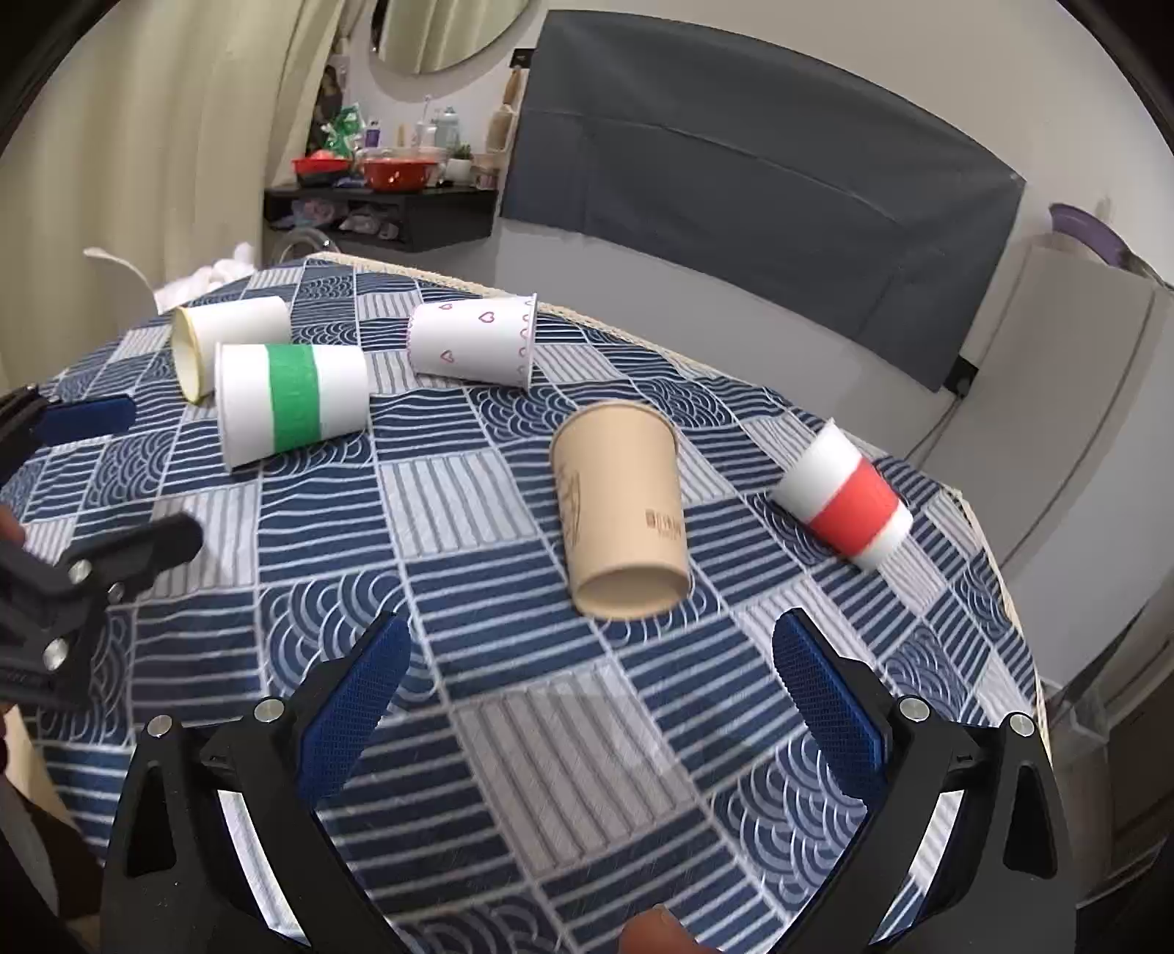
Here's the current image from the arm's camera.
The true width of the brown cup is 5 cm.
Comparing the brown cup and the cloth at (560, 773), the smaller distance from the camera belongs to the cloth.
Based on the photo, the length of the brown cup is estimated at 10 cm.
